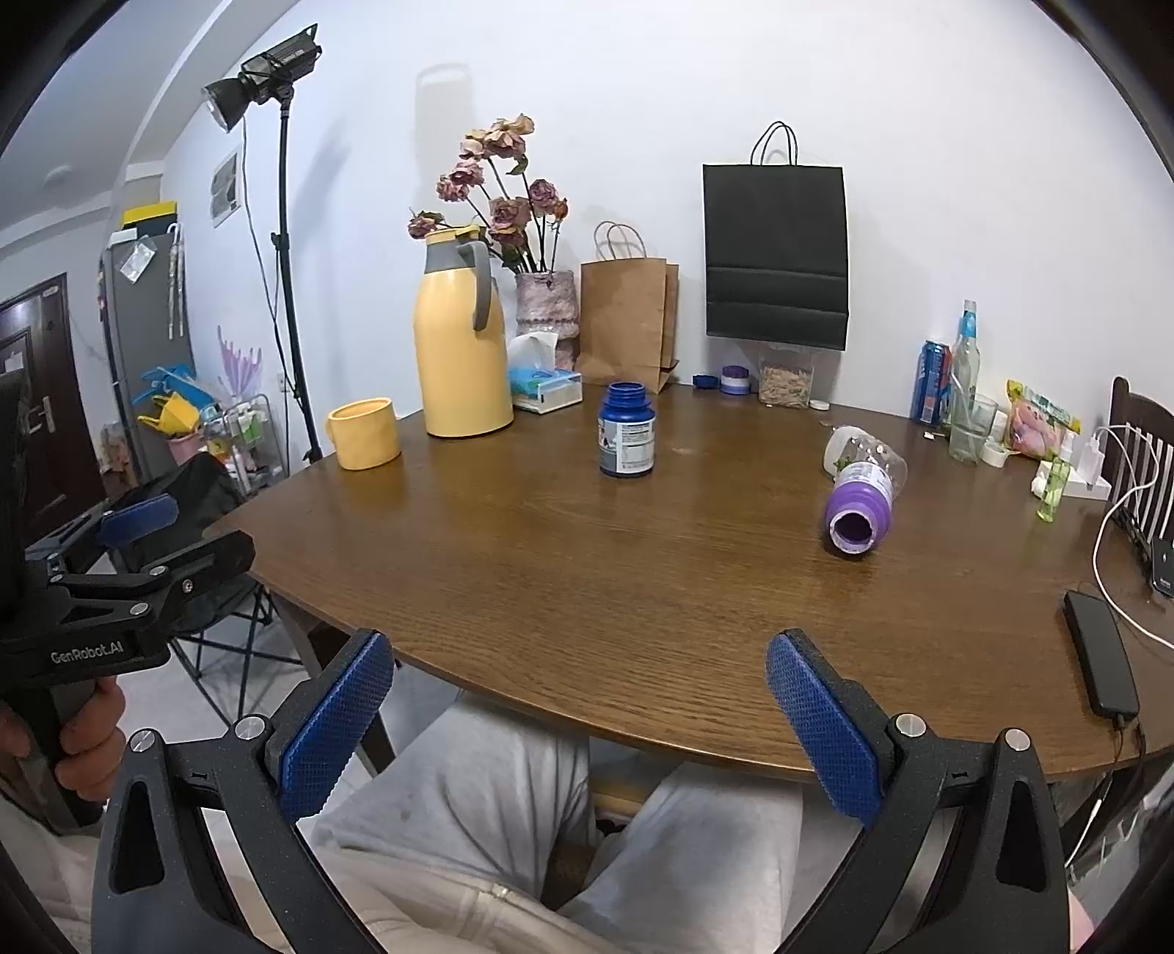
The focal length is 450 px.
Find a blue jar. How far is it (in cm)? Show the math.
Position in the image: (626, 431)
Endpoints: (627, 381), (627, 478)
Apparent size = 478 - 381 = 97 px
Actual size: about 10.5 cm
Distance from the camera = focal length * actual size / apparent size = 450 * 10.5 / 97 = 48.7 cm
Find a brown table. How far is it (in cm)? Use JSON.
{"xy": [661, 573], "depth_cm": 34.8}
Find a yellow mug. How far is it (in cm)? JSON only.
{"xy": [362, 434], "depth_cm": 54.1}
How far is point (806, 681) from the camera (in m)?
0.09
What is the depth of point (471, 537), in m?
0.41
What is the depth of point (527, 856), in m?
0.28
